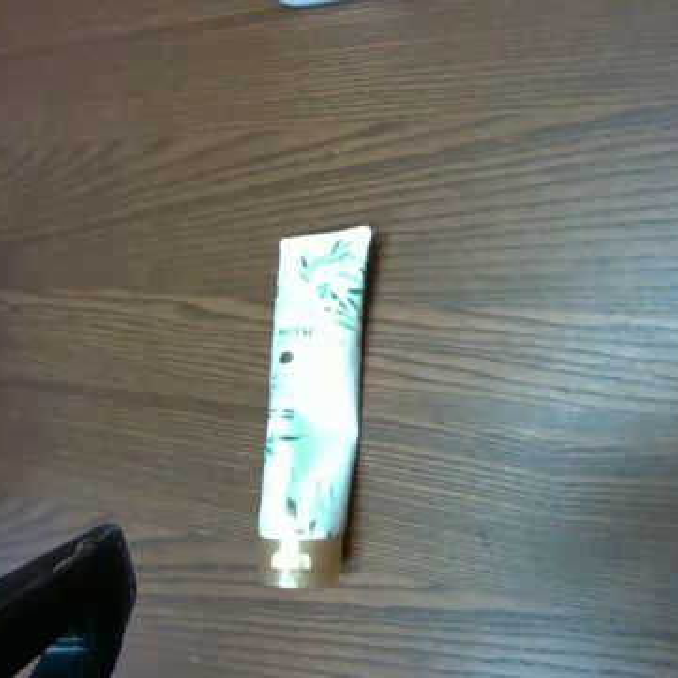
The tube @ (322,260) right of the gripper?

No.

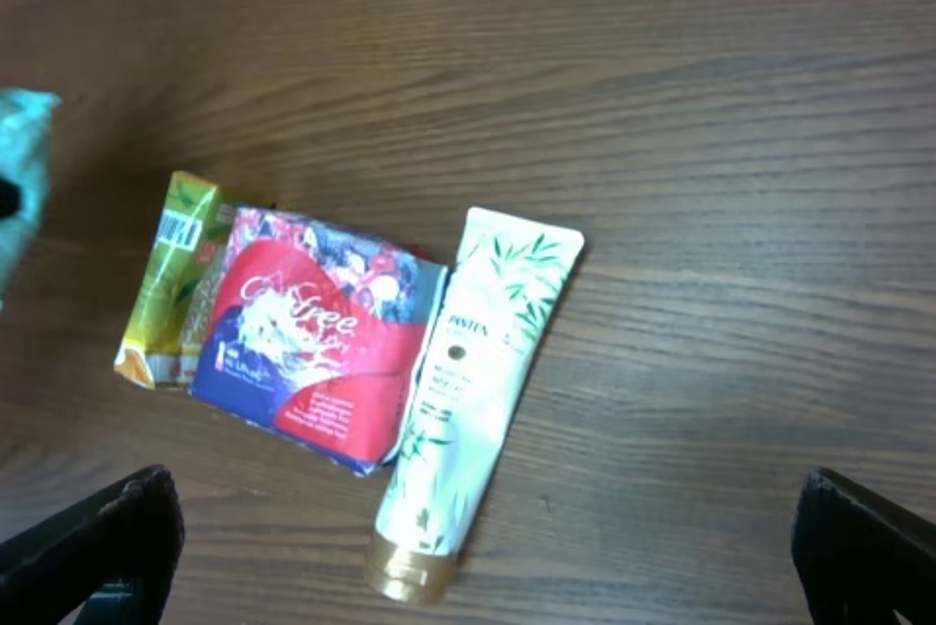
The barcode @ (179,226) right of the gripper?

No.

